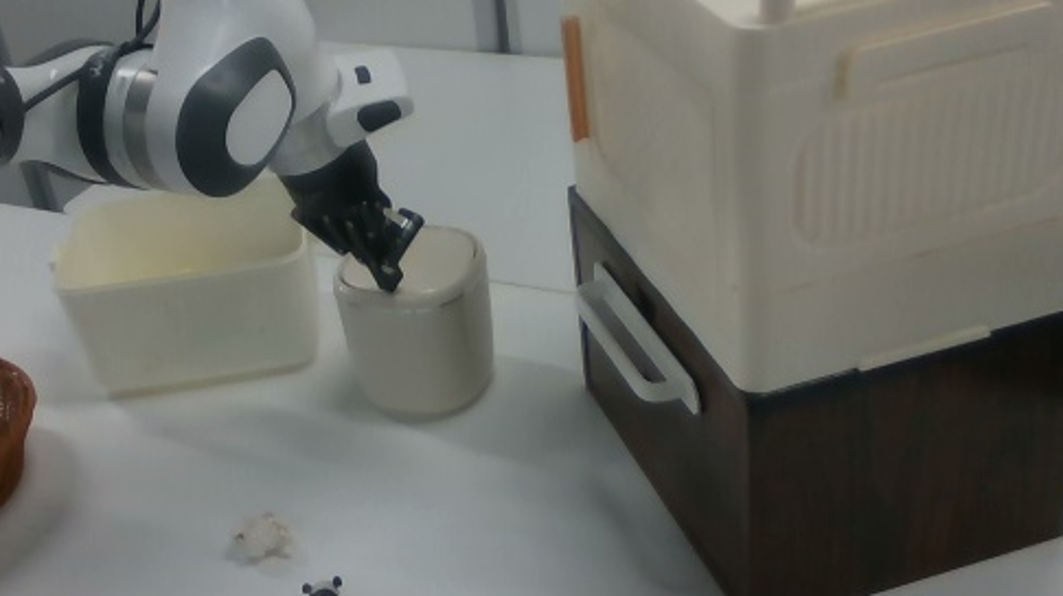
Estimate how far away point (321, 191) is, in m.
1.018
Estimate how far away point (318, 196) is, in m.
1.022
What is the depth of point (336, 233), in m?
1.096
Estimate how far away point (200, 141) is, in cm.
86.0
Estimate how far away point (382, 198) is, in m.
1.056
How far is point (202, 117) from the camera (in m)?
0.856
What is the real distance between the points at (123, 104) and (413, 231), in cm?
27.0
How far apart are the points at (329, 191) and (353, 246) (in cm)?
9.5
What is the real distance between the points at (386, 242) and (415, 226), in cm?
6.1
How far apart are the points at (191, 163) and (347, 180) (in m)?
0.178
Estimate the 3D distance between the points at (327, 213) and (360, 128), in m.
0.083
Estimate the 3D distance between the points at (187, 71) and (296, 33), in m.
0.096
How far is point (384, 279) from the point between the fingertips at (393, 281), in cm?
2.3
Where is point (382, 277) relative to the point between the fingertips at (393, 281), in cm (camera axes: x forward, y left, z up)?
-2.5, 0.8, 0.2
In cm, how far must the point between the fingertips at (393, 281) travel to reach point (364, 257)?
4.7
